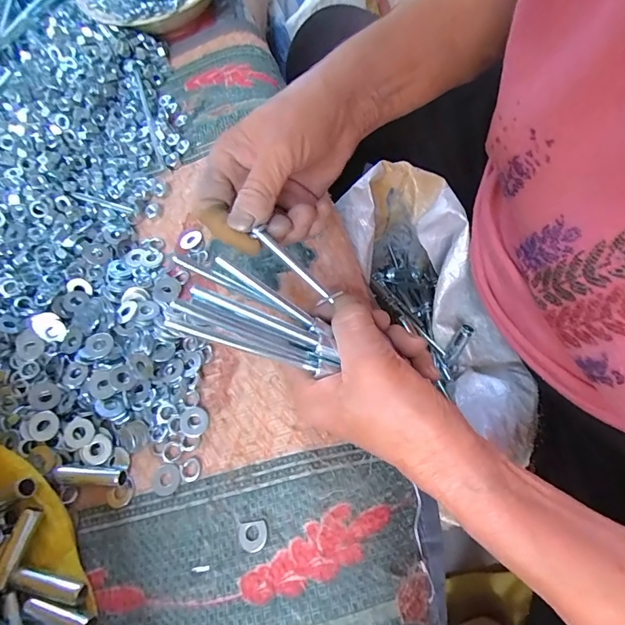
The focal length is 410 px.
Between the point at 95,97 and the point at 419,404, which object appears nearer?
the point at 419,404

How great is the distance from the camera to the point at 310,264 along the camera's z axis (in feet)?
1.04

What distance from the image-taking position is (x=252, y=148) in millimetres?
254

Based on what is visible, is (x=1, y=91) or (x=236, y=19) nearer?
(x=1, y=91)

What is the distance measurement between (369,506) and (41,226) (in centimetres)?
32.7

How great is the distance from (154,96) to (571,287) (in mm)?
409

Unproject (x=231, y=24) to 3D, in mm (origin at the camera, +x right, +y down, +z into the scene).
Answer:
(-90, -320, 459)

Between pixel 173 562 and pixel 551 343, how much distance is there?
0.28 metres

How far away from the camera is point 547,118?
0.734 ft

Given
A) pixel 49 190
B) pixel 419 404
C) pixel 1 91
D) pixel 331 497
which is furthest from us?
pixel 1 91

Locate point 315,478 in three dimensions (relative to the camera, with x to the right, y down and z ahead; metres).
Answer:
(0.002, 0.098, 0.244)

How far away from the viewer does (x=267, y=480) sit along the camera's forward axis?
248mm

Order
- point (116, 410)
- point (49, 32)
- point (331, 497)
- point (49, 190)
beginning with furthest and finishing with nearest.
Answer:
point (49, 32)
point (49, 190)
point (116, 410)
point (331, 497)

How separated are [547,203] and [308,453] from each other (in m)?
0.21

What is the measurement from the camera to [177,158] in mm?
373

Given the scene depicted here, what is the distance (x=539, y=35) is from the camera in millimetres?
226

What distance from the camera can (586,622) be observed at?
0.18 m

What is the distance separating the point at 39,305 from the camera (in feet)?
1.01

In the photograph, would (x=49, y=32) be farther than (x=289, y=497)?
Yes

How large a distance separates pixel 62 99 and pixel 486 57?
37.3cm

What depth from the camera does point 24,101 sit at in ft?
1.26

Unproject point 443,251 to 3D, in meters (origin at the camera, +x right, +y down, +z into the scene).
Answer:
(0.137, -0.063, 0.431)

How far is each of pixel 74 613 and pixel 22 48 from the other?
1.742 feet
